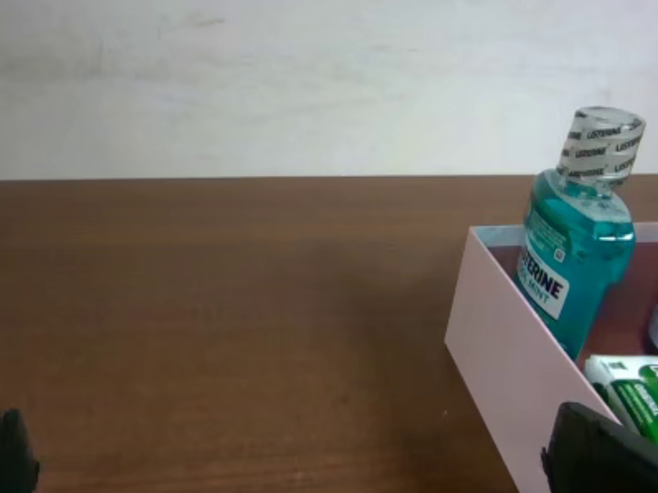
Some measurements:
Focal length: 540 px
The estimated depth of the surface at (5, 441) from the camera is 83 mm.
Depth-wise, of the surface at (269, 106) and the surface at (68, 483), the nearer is the surface at (68, 483).
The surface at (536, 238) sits 298 mm from the camera.
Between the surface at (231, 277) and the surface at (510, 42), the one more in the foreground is the surface at (231, 277).
